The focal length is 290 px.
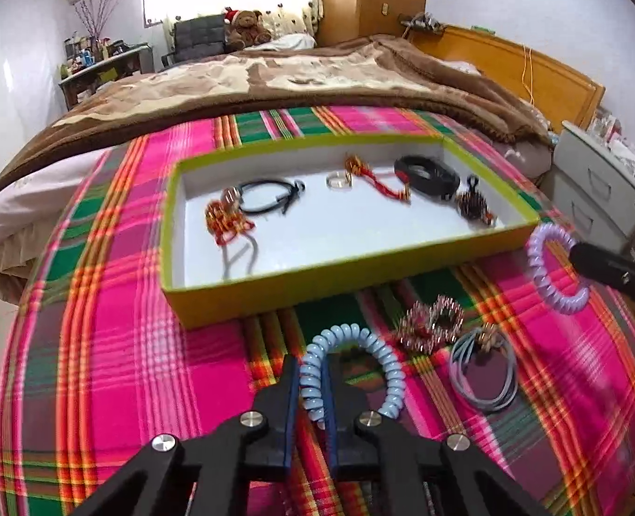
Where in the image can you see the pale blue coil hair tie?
(351,369)

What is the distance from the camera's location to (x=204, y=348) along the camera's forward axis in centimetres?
13.8

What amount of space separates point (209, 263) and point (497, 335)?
7.35 inches

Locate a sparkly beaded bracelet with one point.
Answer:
[430,324]

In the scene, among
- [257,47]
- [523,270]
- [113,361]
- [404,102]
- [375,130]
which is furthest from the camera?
[257,47]

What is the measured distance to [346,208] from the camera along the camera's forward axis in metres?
0.222

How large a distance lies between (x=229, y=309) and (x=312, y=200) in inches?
4.70

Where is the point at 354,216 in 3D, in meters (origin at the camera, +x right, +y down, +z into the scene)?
(0.028, -0.032, 0.216)

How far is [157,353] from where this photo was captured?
0.432 feet

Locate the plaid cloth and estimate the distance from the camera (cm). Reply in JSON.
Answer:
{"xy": [127, 341], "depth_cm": 13.5}

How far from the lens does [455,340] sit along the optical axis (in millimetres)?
148

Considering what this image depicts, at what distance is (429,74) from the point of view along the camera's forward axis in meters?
1.054

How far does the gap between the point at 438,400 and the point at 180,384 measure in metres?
0.132

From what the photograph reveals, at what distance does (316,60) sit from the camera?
1.203 metres

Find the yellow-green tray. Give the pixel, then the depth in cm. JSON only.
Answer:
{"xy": [262, 289], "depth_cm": 13.7}

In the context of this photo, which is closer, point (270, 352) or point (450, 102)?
point (270, 352)

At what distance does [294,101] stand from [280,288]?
48.3 cm

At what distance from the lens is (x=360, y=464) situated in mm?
60

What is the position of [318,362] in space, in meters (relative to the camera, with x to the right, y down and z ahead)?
(0.001, 0.047, 0.123)

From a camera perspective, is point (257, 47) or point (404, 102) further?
point (257, 47)

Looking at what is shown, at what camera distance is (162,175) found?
10.31 inches
